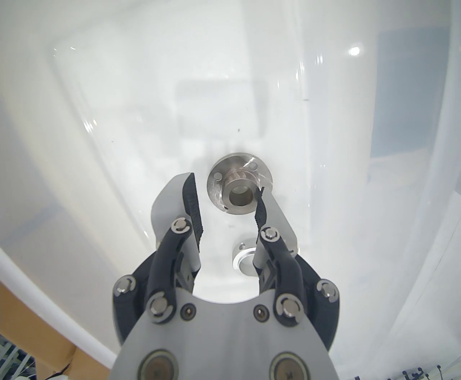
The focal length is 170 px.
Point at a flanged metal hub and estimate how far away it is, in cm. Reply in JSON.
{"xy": [236, 177], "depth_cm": 13.2}
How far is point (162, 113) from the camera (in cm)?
13.1
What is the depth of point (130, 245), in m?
0.19
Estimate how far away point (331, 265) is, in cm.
19.8
